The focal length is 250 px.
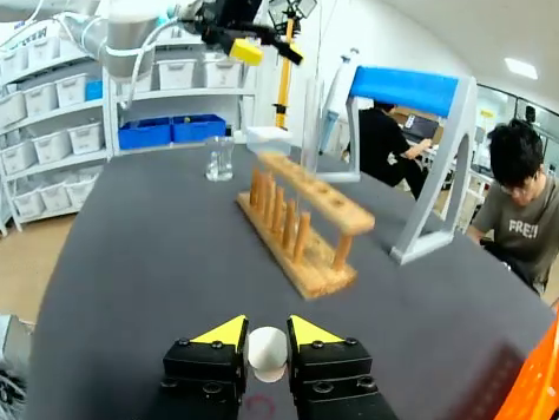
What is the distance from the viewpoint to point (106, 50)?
1.010 feet

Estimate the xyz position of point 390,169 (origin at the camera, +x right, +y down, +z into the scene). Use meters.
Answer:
(0.837, -0.316, 1.729)

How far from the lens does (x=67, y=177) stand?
5.070 feet

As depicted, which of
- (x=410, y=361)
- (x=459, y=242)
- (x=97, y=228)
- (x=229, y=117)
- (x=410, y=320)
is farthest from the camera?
(x=229, y=117)

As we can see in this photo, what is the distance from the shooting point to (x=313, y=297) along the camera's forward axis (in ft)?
0.81

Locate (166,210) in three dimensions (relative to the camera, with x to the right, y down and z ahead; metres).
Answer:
(-0.186, -0.001, 0.384)

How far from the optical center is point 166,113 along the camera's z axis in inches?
82.30

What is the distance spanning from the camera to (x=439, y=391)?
144 millimetres

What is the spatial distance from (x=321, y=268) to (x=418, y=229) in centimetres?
14.5

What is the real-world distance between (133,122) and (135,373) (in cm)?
236.4

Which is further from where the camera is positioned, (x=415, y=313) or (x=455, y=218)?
(x=455, y=218)

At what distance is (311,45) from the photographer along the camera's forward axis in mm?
2323

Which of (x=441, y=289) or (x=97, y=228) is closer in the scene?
(x=441, y=289)

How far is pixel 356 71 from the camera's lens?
41.7 cm

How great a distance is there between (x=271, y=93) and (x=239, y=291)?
2.52 m

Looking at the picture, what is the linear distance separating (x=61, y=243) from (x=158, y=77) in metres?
1.47

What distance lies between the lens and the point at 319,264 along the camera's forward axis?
279 mm
